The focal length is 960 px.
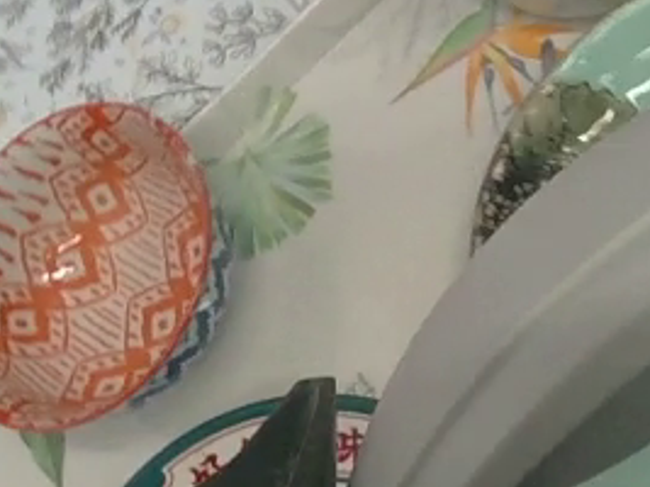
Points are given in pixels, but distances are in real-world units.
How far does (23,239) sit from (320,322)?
0.402ft

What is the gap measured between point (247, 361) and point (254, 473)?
24.9 cm

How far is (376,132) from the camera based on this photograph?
14.21 inches

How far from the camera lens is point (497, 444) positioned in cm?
7.7

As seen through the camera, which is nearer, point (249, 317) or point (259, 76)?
point (249, 317)

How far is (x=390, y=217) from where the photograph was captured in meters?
0.347

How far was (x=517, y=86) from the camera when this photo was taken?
342 mm

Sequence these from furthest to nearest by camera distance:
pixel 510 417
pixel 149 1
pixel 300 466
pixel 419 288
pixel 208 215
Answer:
pixel 149 1, pixel 419 288, pixel 208 215, pixel 300 466, pixel 510 417

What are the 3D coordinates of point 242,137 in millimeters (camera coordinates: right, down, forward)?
(-33, -42, 387)

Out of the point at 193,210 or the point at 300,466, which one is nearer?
the point at 300,466

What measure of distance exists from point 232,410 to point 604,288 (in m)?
0.259

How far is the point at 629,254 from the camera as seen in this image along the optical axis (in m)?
0.074

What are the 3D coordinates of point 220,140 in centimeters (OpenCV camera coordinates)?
(-4.1, -4.1, 38.6)

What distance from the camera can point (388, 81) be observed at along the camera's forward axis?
1.202ft

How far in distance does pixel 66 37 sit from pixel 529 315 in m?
0.410

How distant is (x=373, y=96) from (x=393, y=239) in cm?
6.0

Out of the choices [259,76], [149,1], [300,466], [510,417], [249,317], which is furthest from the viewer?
[149,1]

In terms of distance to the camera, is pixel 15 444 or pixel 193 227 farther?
pixel 15 444

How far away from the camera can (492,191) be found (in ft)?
1.011

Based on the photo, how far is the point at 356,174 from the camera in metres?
0.359

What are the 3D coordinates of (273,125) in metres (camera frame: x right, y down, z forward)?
(-0.020, -0.046, 0.382)

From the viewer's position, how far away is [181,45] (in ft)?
1.388
